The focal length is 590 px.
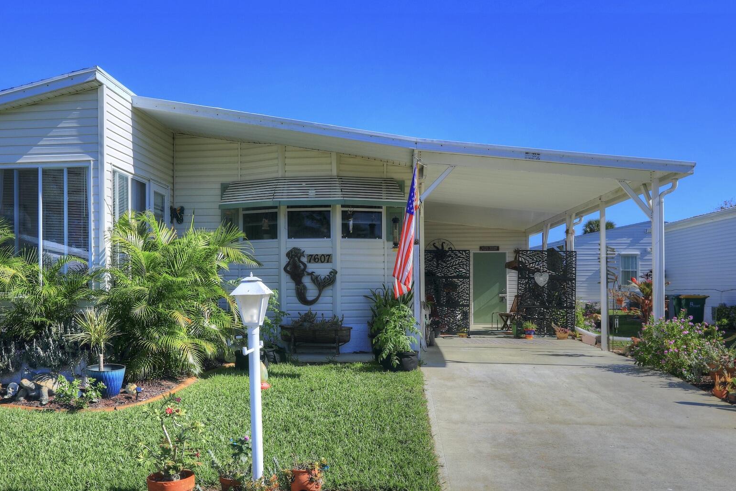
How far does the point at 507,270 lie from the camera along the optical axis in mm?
17322

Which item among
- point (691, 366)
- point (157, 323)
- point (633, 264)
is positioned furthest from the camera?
point (633, 264)

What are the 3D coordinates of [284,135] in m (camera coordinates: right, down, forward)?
(-1.44, -1.87, 10.07)

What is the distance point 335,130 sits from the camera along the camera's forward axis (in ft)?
31.0

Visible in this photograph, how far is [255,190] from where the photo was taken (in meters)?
10.7

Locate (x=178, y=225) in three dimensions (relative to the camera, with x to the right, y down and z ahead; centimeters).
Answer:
(-365, -39, 1101)

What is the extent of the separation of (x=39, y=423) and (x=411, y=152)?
22.7ft

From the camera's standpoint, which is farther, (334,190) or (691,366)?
(334,190)

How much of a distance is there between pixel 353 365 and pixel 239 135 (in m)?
4.58

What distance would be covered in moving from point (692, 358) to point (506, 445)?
4784 millimetres

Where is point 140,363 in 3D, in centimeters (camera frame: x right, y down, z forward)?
(-300, 155, 739)

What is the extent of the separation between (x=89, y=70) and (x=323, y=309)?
17.9 feet

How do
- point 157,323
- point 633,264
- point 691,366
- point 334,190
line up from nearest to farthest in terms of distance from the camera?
point 157,323, point 691,366, point 334,190, point 633,264

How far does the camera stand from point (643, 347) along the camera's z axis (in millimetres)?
10268

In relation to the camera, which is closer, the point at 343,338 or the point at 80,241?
the point at 80,241

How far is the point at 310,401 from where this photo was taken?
22.2ft

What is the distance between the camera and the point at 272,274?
10698 millimetres

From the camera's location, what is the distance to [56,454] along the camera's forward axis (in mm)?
4629

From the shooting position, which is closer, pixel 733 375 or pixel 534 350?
pixel 733 375

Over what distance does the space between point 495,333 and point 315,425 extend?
10.6m

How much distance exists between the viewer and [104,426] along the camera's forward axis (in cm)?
553

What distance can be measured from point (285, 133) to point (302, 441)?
6041 mm

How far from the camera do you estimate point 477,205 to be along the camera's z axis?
14.4 metres
